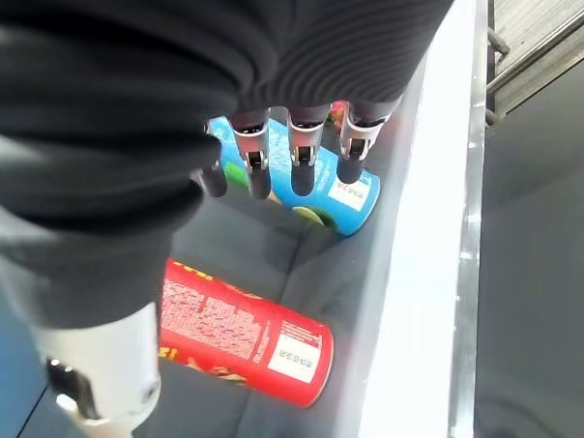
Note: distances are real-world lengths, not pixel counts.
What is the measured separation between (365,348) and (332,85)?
5.93 inches

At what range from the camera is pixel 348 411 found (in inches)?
6.74

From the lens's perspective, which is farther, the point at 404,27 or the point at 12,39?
the point at 404,27

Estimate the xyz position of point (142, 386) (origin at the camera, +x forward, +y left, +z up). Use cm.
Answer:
(7.2, 3.7, -4.1)

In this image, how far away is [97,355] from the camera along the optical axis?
6.0 centimetres

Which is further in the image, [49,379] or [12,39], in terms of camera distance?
[49,379]

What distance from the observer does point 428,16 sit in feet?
0.22

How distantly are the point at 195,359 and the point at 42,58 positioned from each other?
205 millimetres

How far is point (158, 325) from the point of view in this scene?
72 mm

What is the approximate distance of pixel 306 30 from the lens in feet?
0.22

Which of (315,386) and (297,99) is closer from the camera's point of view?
(297,99)

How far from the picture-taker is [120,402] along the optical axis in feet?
0.23

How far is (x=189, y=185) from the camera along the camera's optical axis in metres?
0.06

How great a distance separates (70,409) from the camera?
67 millimetres

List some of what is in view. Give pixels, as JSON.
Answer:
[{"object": "blue can", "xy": [319, 184]}, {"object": "red can", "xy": [241, 332]}]

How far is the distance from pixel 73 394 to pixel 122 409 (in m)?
0.01

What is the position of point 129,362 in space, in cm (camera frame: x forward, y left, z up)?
(6.5, 3.6, -3.2)

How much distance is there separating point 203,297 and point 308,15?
19.0 cm
